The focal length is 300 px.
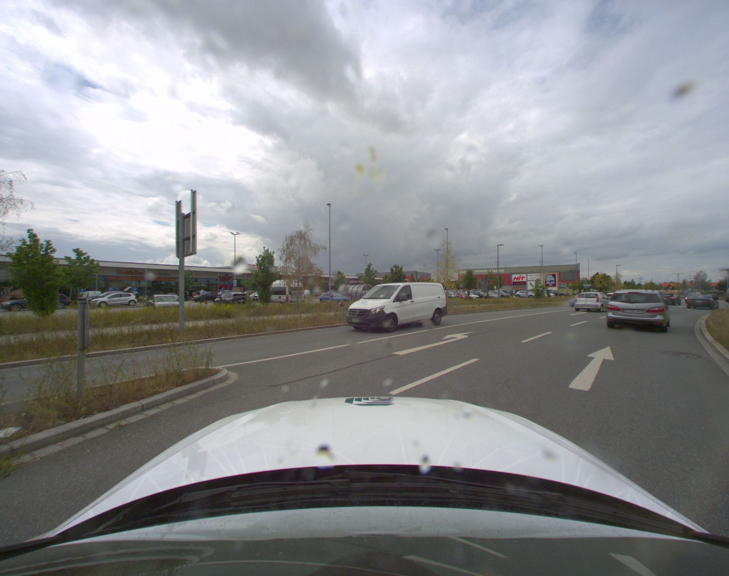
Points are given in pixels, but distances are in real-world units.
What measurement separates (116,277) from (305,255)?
49.2 m

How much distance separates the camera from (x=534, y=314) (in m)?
18.3

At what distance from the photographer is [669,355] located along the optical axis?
6840 millimetres

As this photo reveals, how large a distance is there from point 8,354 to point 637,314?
19.2 meters

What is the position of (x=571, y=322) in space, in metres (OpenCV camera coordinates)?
(9.67, 1.57, 13.83)

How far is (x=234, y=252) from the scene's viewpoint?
149ft

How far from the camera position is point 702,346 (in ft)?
25.9

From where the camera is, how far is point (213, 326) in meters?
10.3

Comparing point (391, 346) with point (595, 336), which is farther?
point (595, 336)

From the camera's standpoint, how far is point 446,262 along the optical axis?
32.7 meters

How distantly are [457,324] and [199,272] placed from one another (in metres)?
62.9

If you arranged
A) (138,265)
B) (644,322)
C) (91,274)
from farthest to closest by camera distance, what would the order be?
(138,265) → (91,274) → (644,322)

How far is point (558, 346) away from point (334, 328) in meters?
7.57

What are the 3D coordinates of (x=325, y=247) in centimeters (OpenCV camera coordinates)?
(-288, -290, 2146)

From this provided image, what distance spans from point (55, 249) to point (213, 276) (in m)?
51.8

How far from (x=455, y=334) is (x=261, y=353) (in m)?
6.18

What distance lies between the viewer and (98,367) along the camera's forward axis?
386 cm

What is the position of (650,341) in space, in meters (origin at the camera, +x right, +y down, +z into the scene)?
(8.44, 1.55, 8.75)

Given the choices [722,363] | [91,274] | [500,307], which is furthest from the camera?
[91,274]

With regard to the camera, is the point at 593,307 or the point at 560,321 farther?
the point at 593,307

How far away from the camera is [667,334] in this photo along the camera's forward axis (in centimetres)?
1034

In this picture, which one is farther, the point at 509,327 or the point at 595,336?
the point at 509,327

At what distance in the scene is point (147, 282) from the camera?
59482 millimetres
